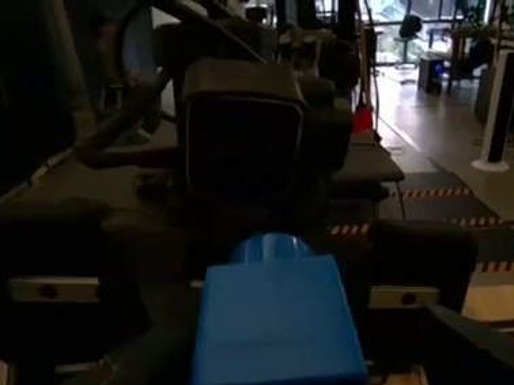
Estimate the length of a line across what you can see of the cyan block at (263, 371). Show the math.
True size ~ 2.9 cm
Edge pixels: (194, 379), (363, 362)
Size in pixels = sqrt((363 - 194)**2 + (379 - 362)**2) = 170 px
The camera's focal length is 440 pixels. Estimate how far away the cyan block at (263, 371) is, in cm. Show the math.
Distance from the camera = focal length * true size / size in pixels = 440 * 2.9 / 170 = 7.5 cm
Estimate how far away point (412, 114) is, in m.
5.10
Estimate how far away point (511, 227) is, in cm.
277.8
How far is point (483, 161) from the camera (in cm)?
384.2
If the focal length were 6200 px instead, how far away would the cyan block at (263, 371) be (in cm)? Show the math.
Distance from the camera = focal length * true size / size in pixels = 6200 * 2.9 / 170 = 105.8 cm
